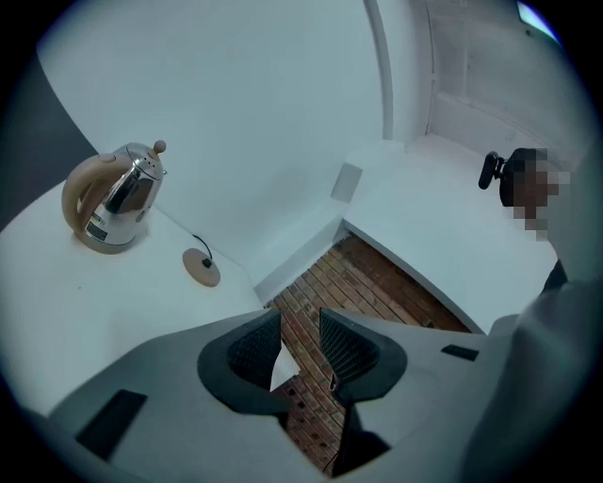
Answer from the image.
* **shallower of the point at (x=398, y=310) and the point at (x=236, y=125):** the point at (x=236, y=125)
* **z offset the point at (x=318, y=229) from the point at (x=228, y=332):** 65.6 cm
* **the point at (x=236, y=125) to the point at (x=398, y=310) dist:** 98.0 cm
* **less depth (the point at (x=394, y=179) vs the point at (x=356, y=125)):** the point at (x=356, y=125)
* **the point at (x=228, y=332)–the point at (x=405, y=158) distance:** 134.5 cm
* **distance camera to the point at (x=405, y=158):** 85.9 cm
* **distance between the point at (x=318, y=229) and the point at (x=356, y=125):** 60.5 cm
